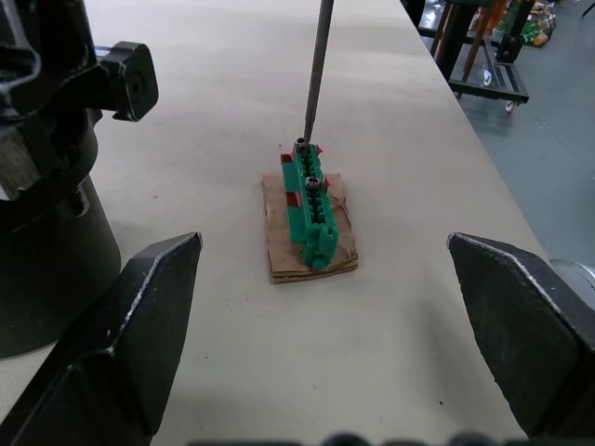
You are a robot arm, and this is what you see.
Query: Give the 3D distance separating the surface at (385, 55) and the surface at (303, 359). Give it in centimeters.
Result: 23.5 centimetres
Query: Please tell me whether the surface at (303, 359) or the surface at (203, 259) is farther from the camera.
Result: the surface at (203, 259)
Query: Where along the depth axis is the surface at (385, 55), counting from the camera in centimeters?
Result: 25.9 centimetres
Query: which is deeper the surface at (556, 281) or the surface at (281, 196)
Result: the surface at (281, 196)
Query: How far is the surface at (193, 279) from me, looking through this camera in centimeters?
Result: 9.4 centimetres
